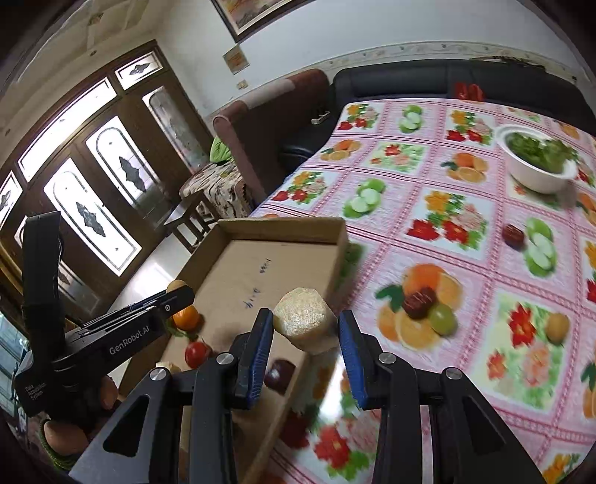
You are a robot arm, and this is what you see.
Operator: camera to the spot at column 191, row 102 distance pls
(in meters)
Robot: I'd estimate 2.414 meters.
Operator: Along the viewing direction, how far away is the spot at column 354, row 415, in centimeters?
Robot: About 14.6 centimeters.
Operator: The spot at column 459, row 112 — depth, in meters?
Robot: 0.306 meters from the camera.
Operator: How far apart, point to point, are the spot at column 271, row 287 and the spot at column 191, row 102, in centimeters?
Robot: 345.1 centimeters or so.
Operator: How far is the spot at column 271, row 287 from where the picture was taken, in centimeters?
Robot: 25.7 centimeters from the camera.
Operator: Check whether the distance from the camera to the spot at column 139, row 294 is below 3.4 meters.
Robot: Yes.
